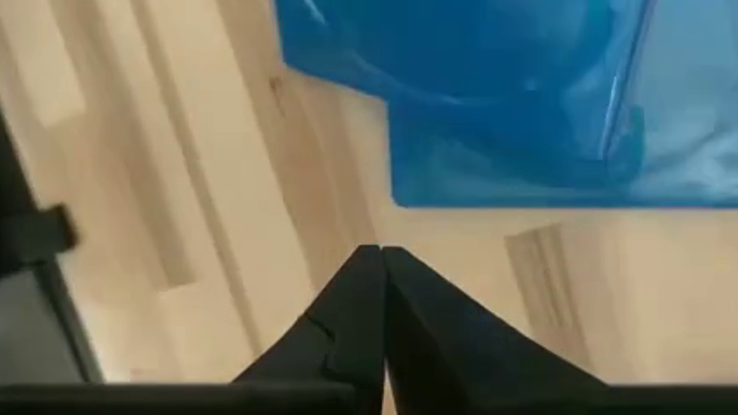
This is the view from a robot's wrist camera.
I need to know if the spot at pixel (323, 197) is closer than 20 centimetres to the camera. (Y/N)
N.

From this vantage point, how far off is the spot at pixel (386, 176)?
Approximately 24.8 centimetres.

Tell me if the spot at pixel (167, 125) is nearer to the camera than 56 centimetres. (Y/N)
Y.

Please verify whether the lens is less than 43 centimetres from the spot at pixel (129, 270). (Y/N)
Y.

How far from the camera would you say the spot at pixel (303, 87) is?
Approximately 24.7 centimetres.

